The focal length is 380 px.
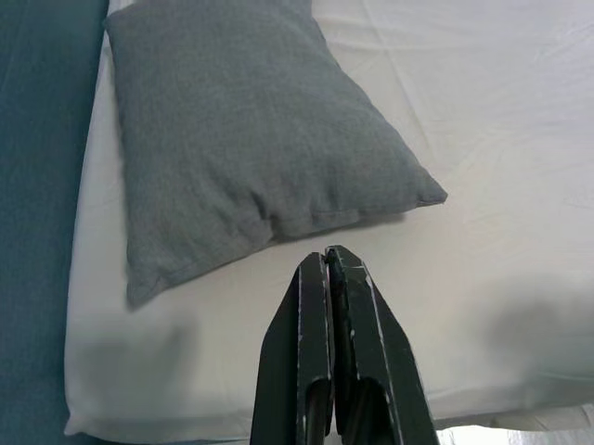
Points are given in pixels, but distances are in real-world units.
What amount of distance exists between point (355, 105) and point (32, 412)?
37.4 cm

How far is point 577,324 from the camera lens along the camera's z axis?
30.9cm

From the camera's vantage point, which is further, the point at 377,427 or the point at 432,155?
the point at 432,155

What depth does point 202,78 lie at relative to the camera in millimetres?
313

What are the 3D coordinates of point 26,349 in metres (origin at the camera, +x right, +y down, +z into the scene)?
(-0.229, 0.107, 0.314)

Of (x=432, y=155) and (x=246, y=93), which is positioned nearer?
(x=246, y=93)

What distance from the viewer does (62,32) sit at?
1.379 ft

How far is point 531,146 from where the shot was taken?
36.8 cm

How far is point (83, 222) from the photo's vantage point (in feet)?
1.29

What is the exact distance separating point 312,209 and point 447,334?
0.15 meters

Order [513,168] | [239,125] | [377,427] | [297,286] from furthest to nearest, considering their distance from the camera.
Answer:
[513,168] > [239,125] > [297,286] > [377,427]

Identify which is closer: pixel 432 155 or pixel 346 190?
pixel 346 190

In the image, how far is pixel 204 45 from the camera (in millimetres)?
333

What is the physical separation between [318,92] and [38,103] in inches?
11.08

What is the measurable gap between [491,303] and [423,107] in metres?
0.21

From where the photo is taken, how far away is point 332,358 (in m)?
0.07

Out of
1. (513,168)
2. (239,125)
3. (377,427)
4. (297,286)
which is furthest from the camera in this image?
(513,168)

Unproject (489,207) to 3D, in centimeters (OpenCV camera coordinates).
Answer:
(17.9, -1.4, 35.3)

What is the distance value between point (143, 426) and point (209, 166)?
238 millimetres

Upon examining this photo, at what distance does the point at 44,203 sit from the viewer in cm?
35.9

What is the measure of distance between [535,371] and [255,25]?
1.246 feet

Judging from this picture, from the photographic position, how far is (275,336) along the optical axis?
0.248 ft

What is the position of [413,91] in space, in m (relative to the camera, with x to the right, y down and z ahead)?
(0.126, -0.144, 0.413)
